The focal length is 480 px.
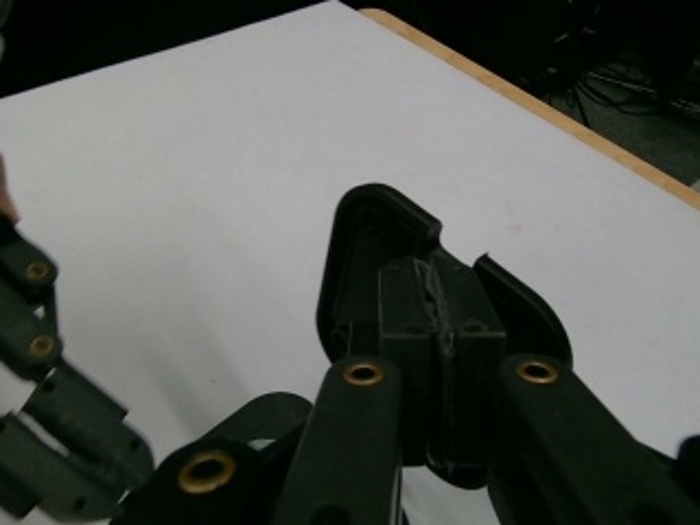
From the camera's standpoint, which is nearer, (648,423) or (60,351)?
(60,351)

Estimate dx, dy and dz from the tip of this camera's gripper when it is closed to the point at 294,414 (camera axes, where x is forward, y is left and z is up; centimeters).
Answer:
(3.8, 3.4, -4.1)

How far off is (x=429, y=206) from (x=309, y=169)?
95 millimetres

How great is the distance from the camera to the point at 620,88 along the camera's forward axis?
1557 millimetres

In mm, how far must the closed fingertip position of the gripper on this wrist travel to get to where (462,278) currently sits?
19

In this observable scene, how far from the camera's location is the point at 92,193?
0.340 m

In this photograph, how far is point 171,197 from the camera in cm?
33.9

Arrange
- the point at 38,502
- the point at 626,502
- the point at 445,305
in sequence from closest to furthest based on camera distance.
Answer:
the point at 626,502
the point at 445,305
the point at 38,502

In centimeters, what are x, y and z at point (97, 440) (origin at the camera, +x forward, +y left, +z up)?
(13.4, 6.9, -4.9)

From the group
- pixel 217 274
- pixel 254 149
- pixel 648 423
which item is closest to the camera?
pixel 648 423

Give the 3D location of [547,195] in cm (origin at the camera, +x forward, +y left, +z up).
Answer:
(34.2, -14.7, 4.9)

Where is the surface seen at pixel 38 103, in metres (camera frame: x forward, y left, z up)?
(0.403, 0.253, 0.129)

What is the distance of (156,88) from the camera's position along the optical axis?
420mm

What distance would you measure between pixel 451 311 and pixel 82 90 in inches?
17.37

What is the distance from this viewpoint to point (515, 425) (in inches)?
2.51

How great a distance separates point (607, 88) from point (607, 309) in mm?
1589

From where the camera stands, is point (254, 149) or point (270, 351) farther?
point (254, 149)

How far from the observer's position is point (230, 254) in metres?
0.308

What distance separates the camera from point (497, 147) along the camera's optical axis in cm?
37.7

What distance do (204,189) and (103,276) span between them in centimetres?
8.9

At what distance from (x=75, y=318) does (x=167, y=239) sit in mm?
70

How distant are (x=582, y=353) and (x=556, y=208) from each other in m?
0.116

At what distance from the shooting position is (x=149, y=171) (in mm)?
355

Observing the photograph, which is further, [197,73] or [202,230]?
[197,73]

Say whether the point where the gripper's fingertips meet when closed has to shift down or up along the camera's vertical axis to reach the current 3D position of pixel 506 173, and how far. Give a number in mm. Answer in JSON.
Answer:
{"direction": "up", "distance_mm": 74}

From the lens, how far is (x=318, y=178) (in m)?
0.353

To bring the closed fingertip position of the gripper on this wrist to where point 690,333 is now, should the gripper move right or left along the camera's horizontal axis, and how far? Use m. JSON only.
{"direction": "right", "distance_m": 0.187}
